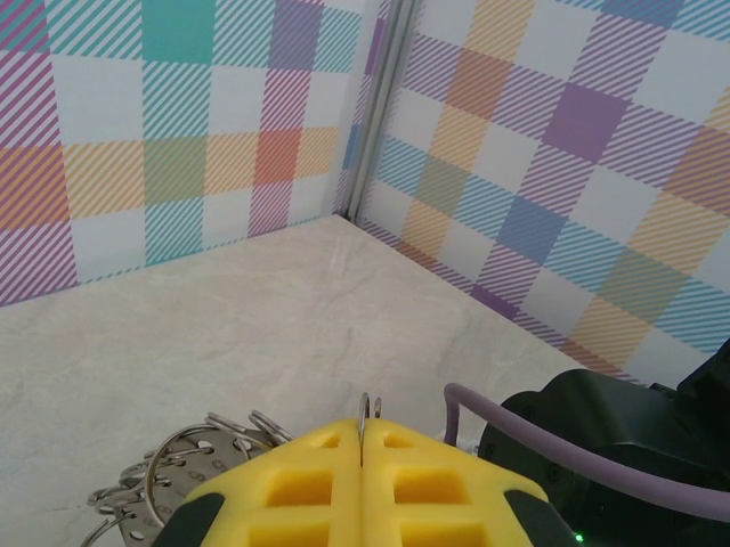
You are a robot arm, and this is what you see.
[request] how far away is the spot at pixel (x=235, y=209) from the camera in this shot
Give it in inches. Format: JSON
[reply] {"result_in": 27.4}
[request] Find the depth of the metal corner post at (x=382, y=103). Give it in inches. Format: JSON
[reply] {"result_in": 31.4}
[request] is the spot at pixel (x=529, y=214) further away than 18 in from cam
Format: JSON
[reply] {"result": true}
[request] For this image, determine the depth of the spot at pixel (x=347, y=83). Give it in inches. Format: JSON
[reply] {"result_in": 29.4}
